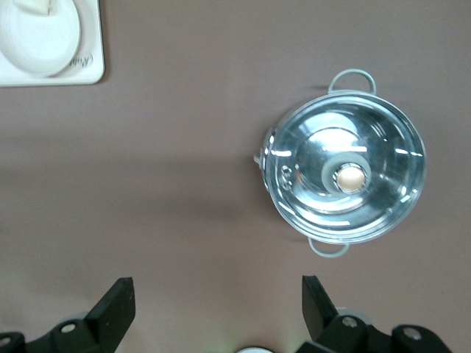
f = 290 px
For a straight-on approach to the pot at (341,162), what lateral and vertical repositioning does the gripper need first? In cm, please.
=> Roughly 16.0 centimetres to the right and 5.4 centimetres up.
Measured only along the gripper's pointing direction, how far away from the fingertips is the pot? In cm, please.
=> About 24.6 centimetres.
